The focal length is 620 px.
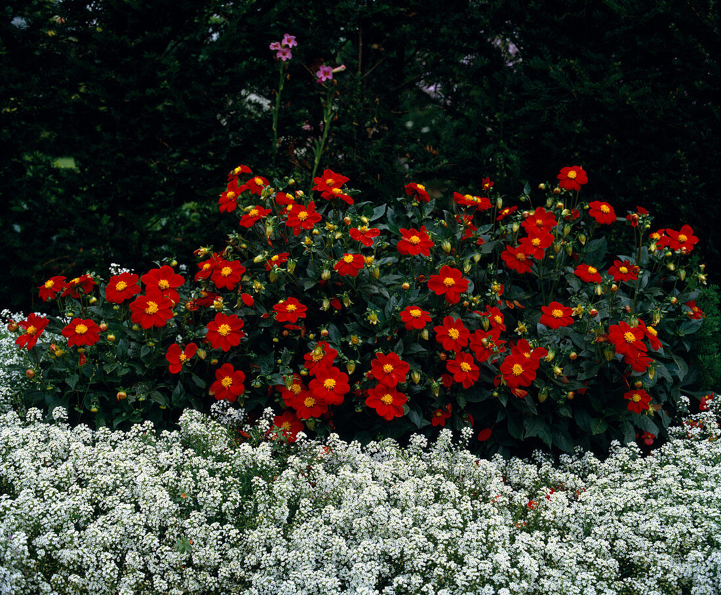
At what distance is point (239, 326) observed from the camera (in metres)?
2.53

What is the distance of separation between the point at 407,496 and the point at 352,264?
931 mm

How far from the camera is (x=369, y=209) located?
2.81m

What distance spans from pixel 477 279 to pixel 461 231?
30cm

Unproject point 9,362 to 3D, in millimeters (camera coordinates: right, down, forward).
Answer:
(-1698, 314, 3000)

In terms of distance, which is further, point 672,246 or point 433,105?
point 433,105

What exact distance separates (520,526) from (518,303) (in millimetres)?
1072

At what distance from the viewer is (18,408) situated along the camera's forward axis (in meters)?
2.70

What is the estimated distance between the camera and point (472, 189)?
3662mm

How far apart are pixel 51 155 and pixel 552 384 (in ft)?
10.5

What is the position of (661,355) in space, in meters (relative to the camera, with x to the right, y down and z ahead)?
(1.35, 0.26, 2.79)

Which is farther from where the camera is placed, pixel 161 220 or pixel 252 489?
pixel 161 220

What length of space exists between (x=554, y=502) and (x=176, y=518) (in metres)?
1.28

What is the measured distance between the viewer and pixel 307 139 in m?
4.12

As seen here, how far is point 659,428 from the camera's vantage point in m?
2.89

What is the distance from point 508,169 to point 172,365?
223cm

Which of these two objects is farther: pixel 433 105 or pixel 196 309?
pixel 433 105

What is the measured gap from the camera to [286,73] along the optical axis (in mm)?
3957

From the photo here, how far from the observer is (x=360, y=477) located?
211 centimetres

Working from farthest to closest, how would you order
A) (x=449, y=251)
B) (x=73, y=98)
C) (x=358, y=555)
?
1. (x=73, y=98)
2. (x=449, y=251)
3. (x=358, y=555)

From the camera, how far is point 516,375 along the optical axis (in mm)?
2461

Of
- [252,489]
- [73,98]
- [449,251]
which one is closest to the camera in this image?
[252,489]

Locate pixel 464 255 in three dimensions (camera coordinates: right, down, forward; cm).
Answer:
(47, -19, 281)
